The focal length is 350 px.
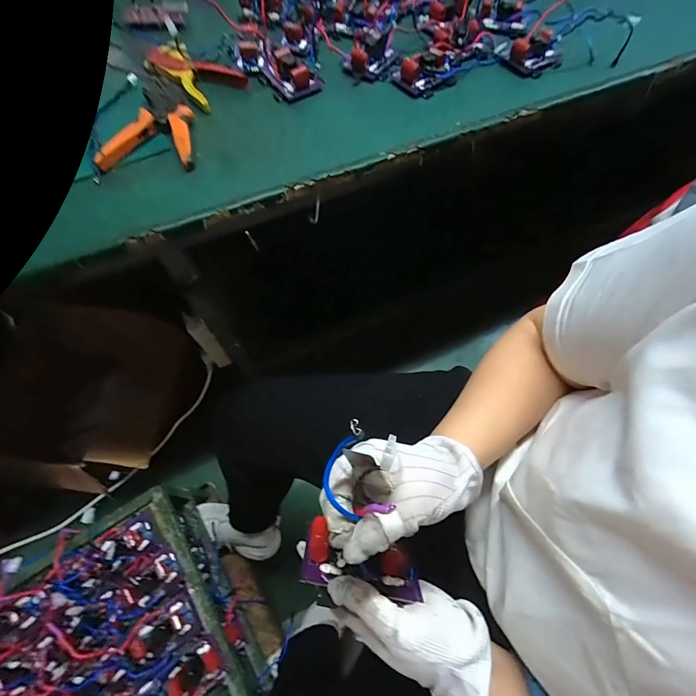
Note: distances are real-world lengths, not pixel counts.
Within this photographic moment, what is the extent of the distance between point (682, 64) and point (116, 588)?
1.353 m

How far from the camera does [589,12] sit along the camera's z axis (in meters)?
0.541

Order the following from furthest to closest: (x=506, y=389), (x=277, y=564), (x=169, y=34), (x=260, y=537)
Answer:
(x=277, y=564), (x=260, y=537), (x=169, y=34), (x=506, y=389)

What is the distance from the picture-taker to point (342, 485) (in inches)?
8.99

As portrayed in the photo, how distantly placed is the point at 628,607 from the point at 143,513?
0.700 m

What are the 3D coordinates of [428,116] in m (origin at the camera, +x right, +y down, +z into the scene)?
(0.134, -0.385, 0.584)

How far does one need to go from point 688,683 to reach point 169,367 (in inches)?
46.39

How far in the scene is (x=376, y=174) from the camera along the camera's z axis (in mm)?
519

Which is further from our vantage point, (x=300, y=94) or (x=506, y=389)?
(x=300, y=94)

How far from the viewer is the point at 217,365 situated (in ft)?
2.588

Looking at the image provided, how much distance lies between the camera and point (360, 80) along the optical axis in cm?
56.9

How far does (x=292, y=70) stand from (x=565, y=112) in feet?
1.481

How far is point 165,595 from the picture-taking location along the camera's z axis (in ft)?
1.911

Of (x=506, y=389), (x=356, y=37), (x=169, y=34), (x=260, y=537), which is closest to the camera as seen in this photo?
(x=506, y=389)

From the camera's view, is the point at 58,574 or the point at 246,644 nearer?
the point at 58,574

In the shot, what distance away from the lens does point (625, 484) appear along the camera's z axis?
0.180 meters

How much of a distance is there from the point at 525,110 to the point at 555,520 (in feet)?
1.961

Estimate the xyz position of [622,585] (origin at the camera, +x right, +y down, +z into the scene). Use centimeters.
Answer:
(14.3, 12.3, 18.2)

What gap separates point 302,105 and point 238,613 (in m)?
0.911

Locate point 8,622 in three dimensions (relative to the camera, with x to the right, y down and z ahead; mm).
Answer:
(-542, 439, 560)

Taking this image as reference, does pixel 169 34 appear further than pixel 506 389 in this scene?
Yes

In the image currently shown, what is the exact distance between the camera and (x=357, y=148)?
1.973 ft

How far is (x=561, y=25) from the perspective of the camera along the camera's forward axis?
1.857 ft
